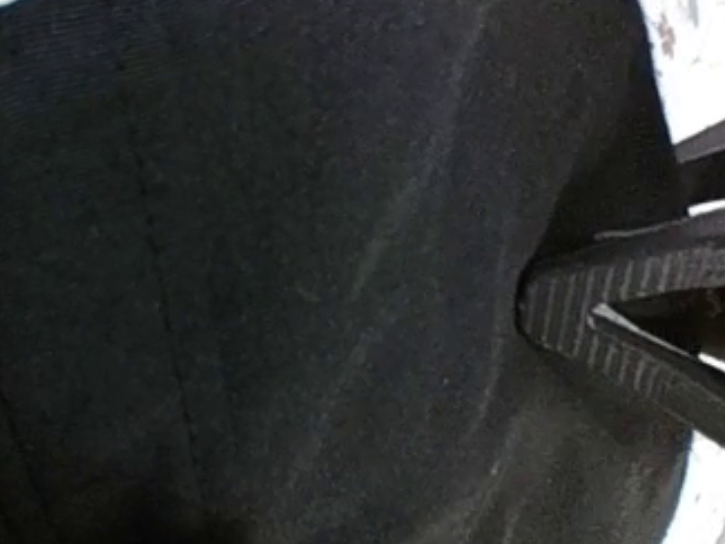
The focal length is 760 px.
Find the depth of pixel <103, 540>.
~93 mm

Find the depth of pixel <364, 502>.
~128 mm

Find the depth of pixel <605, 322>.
~149 mm

